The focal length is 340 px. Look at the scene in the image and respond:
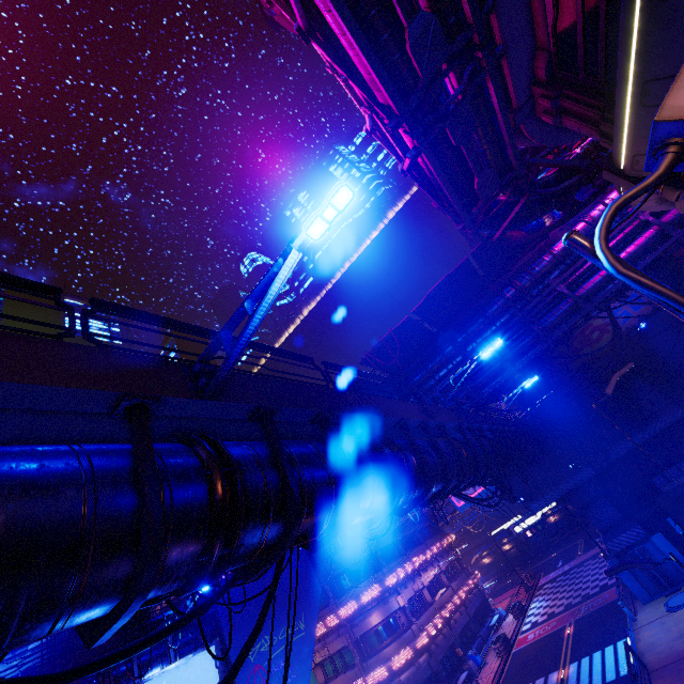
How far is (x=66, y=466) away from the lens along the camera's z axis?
3.24m

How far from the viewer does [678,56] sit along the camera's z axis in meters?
5.17

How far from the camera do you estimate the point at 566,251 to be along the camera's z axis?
19484 mm

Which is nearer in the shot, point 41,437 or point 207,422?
point 41,437

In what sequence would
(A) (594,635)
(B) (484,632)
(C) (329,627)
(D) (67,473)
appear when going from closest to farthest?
(D) (67,473) < (A) (594,635) < (C) (329,627) < (B) (484,632)

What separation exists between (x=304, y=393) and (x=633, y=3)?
7.82 metres

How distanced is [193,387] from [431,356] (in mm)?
20507

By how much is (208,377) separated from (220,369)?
397mm

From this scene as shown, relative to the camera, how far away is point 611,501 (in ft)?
90.7

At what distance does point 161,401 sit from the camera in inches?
166

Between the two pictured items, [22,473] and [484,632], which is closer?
[22,473]

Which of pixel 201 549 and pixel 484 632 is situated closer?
pixel 201 549

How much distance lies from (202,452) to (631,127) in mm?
9579

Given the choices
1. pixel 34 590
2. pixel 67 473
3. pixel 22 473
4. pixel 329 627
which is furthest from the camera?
pixel 329 627

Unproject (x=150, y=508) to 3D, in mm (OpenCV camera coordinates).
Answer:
(-1864, 1614, 3322)

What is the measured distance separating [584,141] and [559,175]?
454cm

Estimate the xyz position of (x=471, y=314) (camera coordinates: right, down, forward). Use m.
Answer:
(8.45, -1.77, 22.25)

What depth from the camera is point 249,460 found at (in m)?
4.84

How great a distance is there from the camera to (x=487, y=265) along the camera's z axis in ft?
65.0

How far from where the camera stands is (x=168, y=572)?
362 cm

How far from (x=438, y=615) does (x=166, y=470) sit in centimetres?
3827

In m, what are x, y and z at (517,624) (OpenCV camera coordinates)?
(17.38, 27.95, 33.81)

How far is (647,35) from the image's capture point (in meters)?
5.07
